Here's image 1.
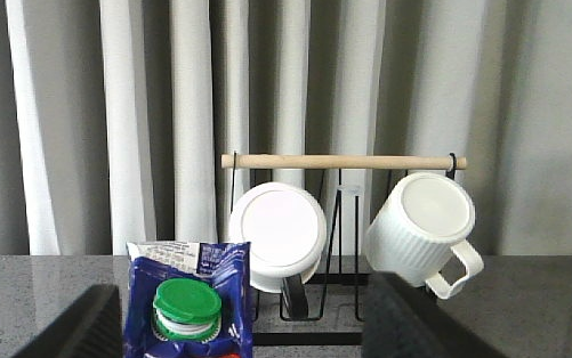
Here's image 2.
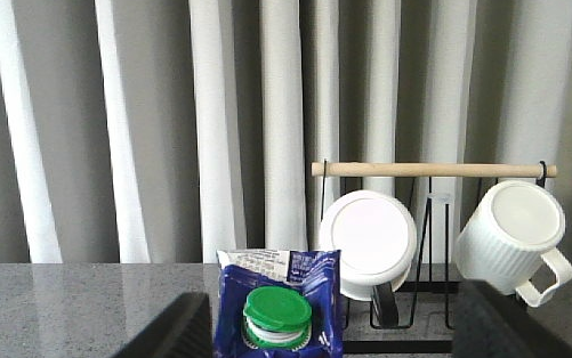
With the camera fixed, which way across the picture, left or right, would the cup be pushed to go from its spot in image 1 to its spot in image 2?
Right.

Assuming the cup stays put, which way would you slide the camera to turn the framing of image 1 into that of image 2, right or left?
Left.

